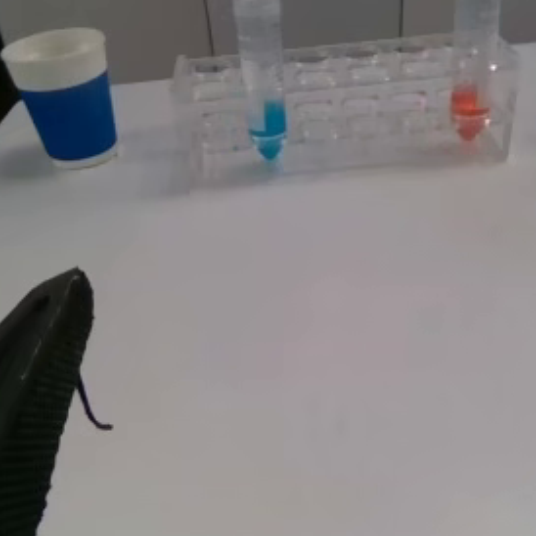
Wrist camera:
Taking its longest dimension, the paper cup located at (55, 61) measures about 10.4 cm.
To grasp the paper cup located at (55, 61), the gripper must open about 6.1 cm.
